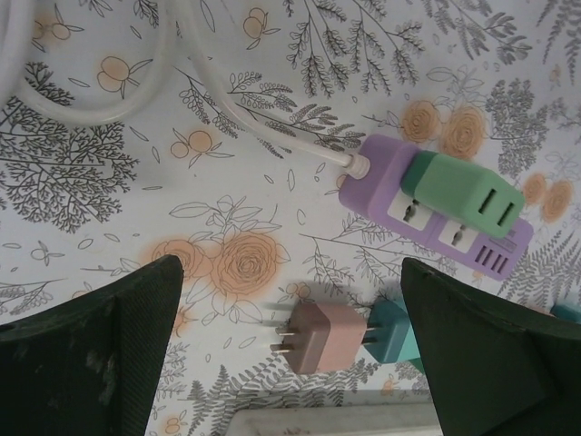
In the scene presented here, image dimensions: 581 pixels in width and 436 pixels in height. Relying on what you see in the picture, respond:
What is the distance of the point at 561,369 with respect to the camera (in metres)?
0.062

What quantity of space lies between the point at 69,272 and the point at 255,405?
0.528 feet

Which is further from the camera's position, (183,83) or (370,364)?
(370,364)

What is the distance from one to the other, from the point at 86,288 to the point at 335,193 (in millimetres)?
148

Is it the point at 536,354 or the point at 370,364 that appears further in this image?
the point at 370,364

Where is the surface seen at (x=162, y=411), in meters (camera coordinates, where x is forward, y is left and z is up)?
(0.226, 0.080, -0.124)

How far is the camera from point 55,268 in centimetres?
17.2

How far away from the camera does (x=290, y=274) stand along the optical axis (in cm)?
22.9

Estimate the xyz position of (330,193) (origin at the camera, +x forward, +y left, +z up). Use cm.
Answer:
(22.0, -2.7, 1.5)

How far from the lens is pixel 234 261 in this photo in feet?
0.688

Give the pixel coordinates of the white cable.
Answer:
(136, 95)

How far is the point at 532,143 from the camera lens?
0.279 m

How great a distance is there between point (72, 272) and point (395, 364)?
0.260 m

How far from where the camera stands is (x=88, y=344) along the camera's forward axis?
0.265 feet

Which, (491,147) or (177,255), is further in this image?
(491,147)

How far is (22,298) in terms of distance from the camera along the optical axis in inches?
6.72

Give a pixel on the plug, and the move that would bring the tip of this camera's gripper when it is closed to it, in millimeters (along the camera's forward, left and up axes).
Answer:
(467, 189), offset (15, -83, 32)

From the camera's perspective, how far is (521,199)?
175mm

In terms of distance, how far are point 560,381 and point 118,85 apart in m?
0.177
